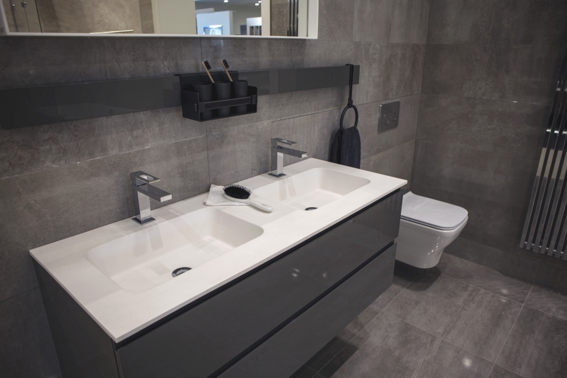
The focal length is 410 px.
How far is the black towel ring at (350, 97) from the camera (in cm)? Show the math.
Edges: (353, 64), (353, 126)
Physical size ≈ 33.9 cm
Size in pixels = 126 - 64 = 62 px
Depth = focal length · physical size / size in pixels = 410 · 33.9 / 62 = 224.2 cm
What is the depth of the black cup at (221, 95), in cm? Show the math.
Edges: (222, 81), (222, 116)
Physical size ≈ 12.7 cm
Size in pixels = 116 - 81 = 35 px
Depth = focal length · physical size / size in pixels = 410 · 12.7 / 35 = 148.8 cm
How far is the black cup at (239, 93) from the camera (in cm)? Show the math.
Edges: (239, 80), (243, 113)
Physical size ≈ 12.6 cm
Size in pixels = √((243 - 239)² + (113 - 80)²) = 33 px
Depth = focal length · physical size / size in pixels = 410 · 12.6 / 33 = 156.5 cm
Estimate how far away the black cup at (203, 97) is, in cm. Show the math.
Edges: (200, 82), (210, 118)
Physical size ≈ 12.8 cm
Size in pixels = √((210 - 200)² + (118 - 82)²) = 37 px
Depth = focal length · physical size / size in pixels = 410 · 12.8 / 37 = 141.8 cm
